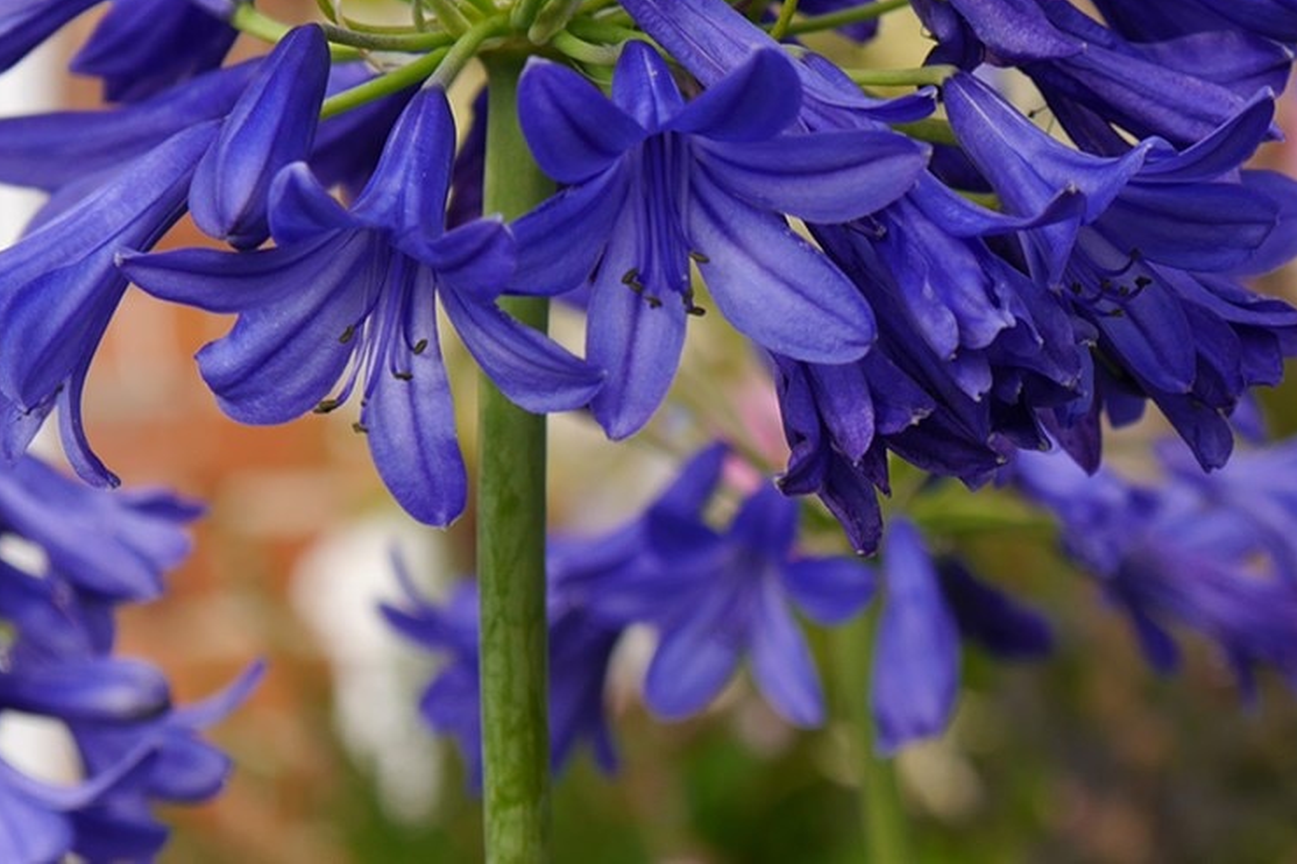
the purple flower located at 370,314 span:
5.1 cm
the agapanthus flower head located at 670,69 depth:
44.3 cm
